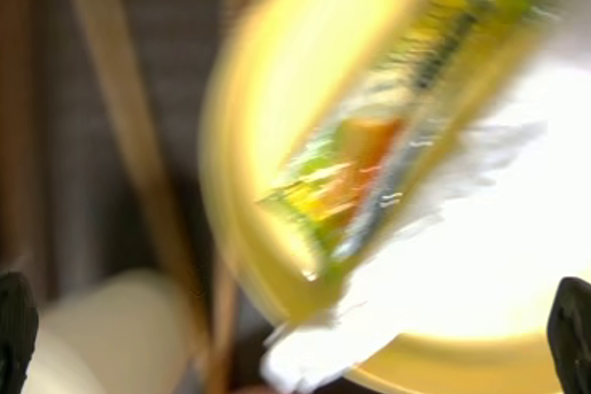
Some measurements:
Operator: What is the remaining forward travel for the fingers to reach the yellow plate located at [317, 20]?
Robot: 138 mm.
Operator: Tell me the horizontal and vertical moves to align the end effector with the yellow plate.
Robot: Right by 12 mm; up by 24 mm.
